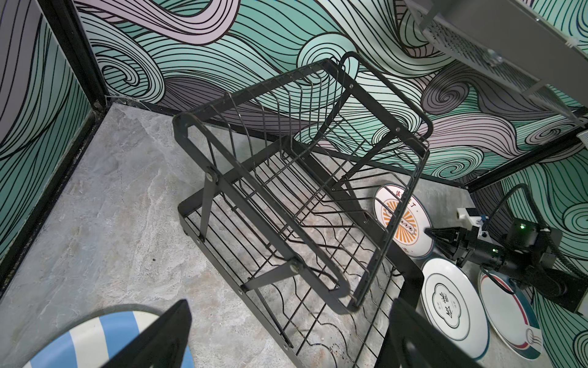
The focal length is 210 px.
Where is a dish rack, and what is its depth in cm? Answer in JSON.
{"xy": [333, 270], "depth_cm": 13.1}
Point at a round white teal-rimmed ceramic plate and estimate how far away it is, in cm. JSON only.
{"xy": [450, 299], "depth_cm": 50.4}
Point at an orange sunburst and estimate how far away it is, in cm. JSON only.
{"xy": [407, 233], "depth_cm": 55.4}
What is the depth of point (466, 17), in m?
0.23
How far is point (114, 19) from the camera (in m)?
0.36
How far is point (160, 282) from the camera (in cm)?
31.8
